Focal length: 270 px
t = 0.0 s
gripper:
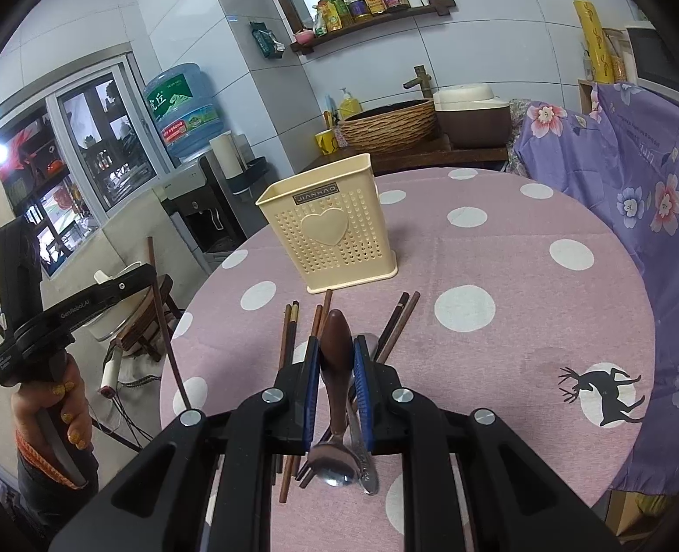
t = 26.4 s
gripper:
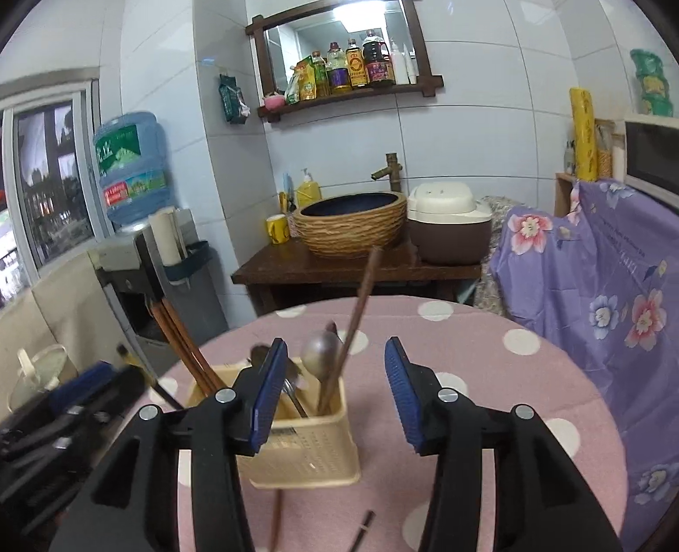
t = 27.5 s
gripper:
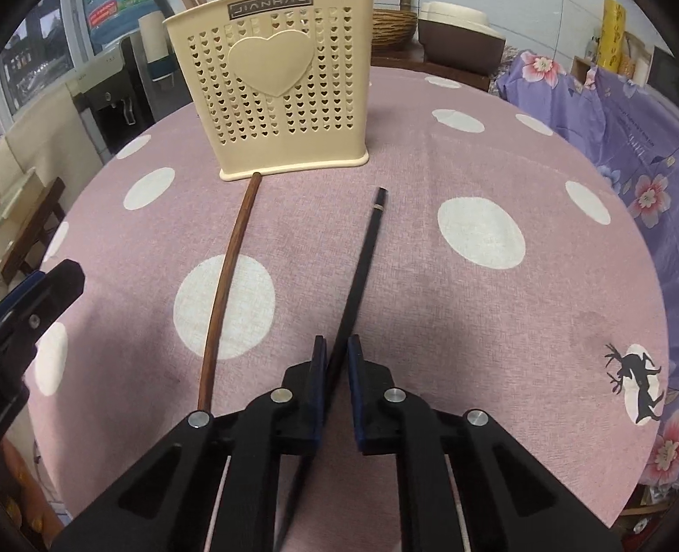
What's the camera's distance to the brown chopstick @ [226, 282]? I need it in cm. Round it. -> 15 centimetres.
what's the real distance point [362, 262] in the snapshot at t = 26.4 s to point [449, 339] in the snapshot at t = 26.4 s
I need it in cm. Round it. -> 39 centimetres.
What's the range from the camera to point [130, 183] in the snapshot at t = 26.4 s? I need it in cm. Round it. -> 63 centimetres.
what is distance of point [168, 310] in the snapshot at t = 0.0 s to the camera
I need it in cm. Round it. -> 67 centimetres.
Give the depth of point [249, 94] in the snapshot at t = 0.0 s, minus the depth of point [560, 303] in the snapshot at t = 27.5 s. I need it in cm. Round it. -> 69 centimetres.
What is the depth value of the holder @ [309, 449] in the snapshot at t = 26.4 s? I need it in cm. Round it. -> 19 centimetres.
